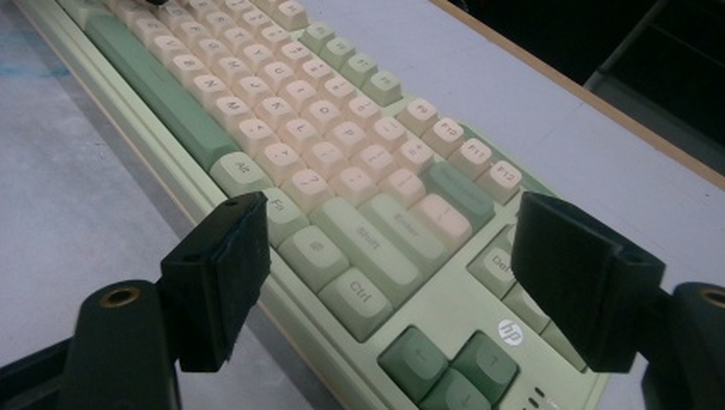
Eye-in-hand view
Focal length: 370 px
If the image centre were the origin and the x-axis pointed right, would the keyboard located at (245, 98)'s x value be negative or positive?
[A] negative
[B] positive
A
Moving the green space bar located at (192, 125) away from the photo's centre by pushing: which side is the pusher on, left or right?
[A] right
[B] left
A
